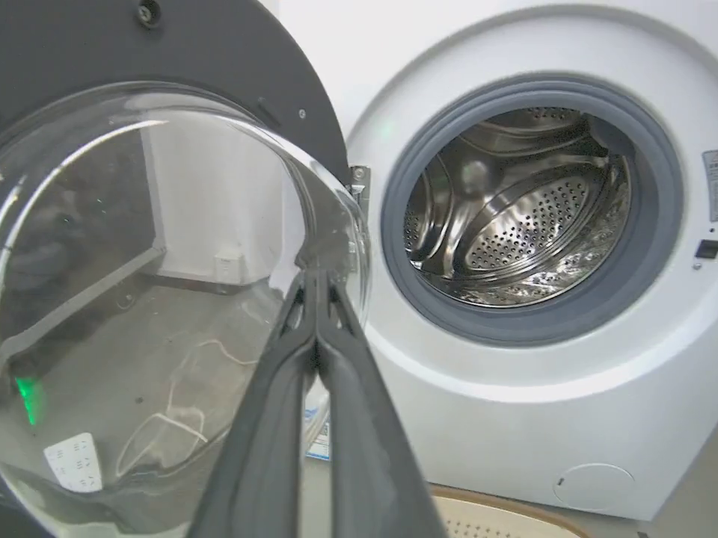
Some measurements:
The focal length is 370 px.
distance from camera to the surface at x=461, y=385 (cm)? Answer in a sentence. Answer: I'd estimate 54.9 centimetres.
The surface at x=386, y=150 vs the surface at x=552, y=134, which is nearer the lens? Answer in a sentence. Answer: The surface at x=386, y=150 is nearer.
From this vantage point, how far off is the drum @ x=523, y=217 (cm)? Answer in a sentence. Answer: That's 80.3 centimetres.
